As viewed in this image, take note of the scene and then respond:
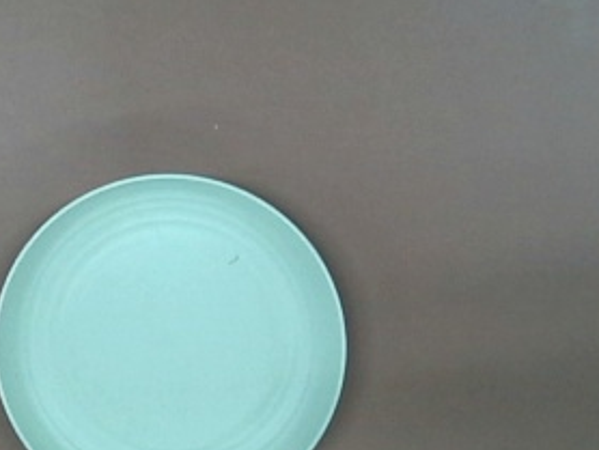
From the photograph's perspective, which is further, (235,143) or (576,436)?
(576,436)

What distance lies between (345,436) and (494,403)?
10.2cm

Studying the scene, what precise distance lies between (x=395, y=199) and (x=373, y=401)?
13.7 centimetres

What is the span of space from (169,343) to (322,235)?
4.90 inches

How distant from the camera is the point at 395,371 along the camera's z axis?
1.886 ft

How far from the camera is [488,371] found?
22.91 inches

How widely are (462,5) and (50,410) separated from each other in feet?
1.242

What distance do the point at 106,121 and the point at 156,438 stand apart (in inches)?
8.45

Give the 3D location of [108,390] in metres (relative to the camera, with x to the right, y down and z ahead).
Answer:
(-0.128, 0.111, 0.546)

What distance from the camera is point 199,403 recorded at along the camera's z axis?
555 millimetres

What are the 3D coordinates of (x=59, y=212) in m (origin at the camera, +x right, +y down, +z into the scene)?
(-0.155, -0.008, 0.523)

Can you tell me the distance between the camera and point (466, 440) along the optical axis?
584mm

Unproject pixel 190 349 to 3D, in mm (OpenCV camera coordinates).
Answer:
(-73, 84, 552)

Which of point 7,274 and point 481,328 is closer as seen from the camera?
point 7,274

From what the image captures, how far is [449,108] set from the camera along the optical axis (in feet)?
1.850

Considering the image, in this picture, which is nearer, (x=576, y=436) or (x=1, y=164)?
(x=1, y=164)

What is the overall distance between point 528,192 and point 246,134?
0.189 meters

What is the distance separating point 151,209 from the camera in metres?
0.541

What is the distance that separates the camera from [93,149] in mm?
540

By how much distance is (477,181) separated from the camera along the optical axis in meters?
0.570

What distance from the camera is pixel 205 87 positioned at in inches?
21.45
